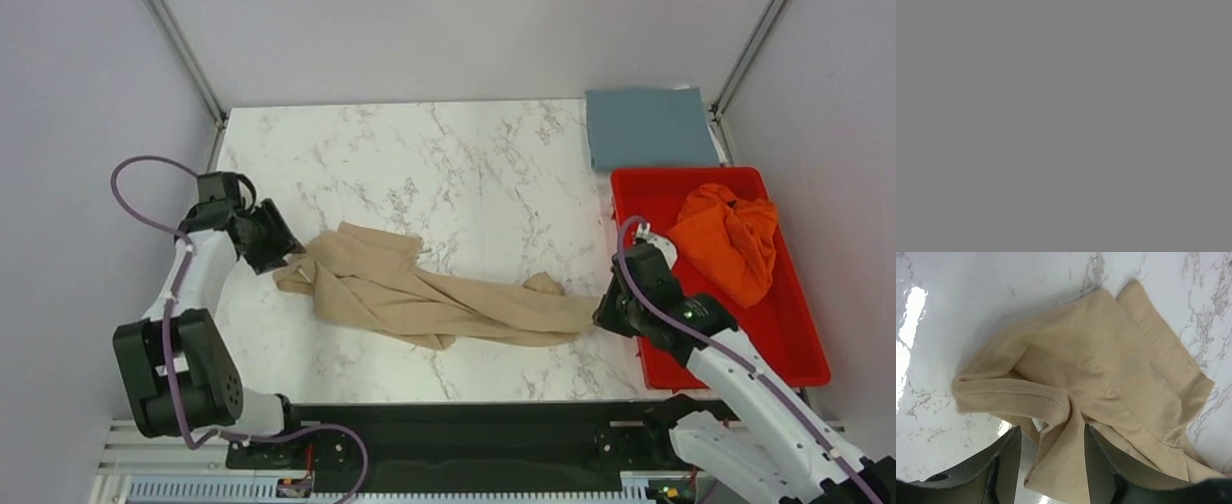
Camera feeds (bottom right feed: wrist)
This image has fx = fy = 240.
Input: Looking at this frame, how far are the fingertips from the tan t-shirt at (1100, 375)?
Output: About 9.7 centimeters.
